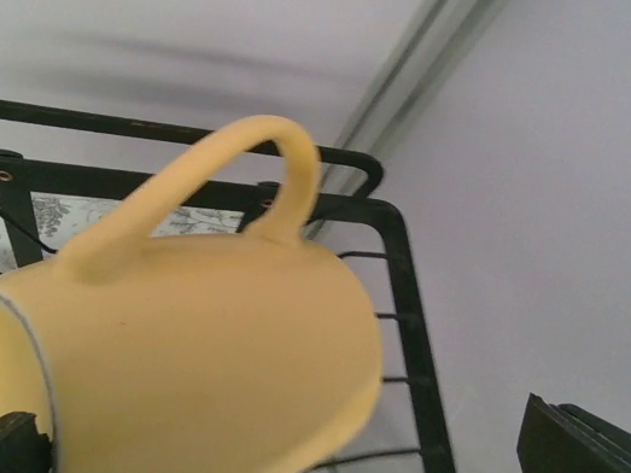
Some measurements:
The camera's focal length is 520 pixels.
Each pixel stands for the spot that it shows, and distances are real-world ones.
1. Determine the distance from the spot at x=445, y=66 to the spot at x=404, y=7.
about 4.3 centimetres
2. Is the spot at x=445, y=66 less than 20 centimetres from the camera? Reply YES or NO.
NO
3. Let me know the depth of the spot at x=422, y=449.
about 17.5 centimetres
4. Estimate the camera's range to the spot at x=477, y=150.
about 31.0 centimetres
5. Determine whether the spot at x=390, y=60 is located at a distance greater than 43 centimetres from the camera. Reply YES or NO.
NO
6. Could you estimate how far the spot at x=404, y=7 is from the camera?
about 31.5 centimetres
